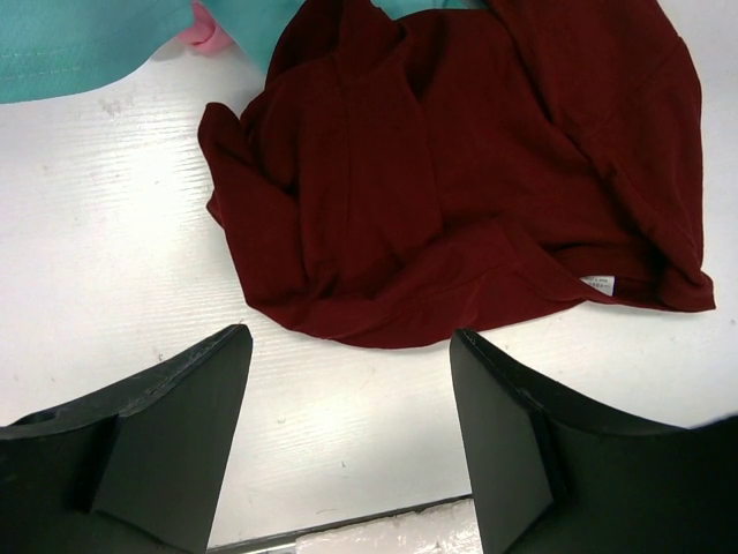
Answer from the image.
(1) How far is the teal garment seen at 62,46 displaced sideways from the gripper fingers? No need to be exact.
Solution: left: 9 centimeters
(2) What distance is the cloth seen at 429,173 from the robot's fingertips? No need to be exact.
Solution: 16 centimeters
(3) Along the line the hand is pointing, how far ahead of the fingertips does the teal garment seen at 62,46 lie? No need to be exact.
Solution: 7 centimeters
